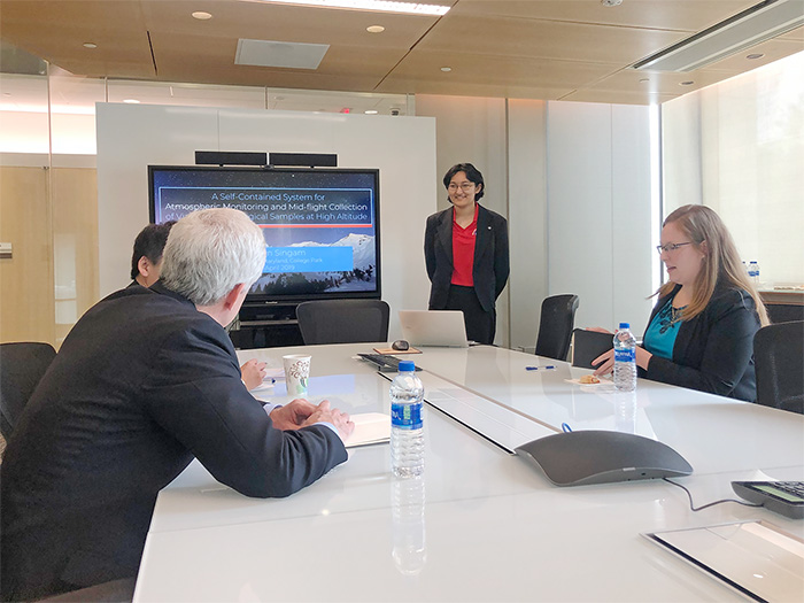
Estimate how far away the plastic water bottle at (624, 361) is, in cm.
194.5
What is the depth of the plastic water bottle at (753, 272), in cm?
585.5
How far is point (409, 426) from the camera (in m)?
1.186
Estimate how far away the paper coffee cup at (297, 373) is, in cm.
189.6
